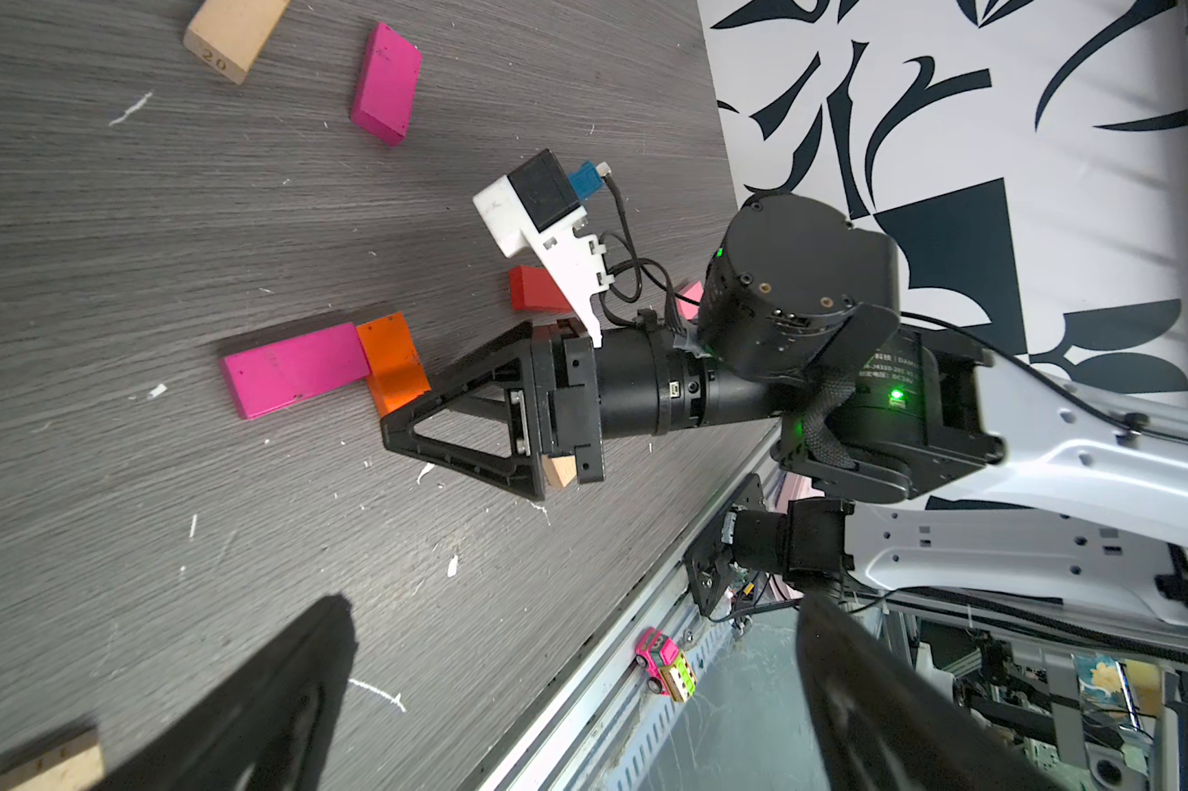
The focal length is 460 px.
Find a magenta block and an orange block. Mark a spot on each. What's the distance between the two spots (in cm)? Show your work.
Magenta block: pixel (278, 374), depth ≈ 21.8 cm
Orange block: pixel (397, 381), depth ≈ 25.9 cm
Difference across the image ≈ 4.2 cm
Depth difference = 25.9 − 21.8 = 4.1 cm
Total distance = √(difference across the image² + depth difference²) = √(4.2² + 4.1²) = 5.9 cm
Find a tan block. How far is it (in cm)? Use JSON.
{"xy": [232, 26], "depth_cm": 21.6}
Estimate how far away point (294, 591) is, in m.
0.225
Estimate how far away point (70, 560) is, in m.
0.174
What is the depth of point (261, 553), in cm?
21.7
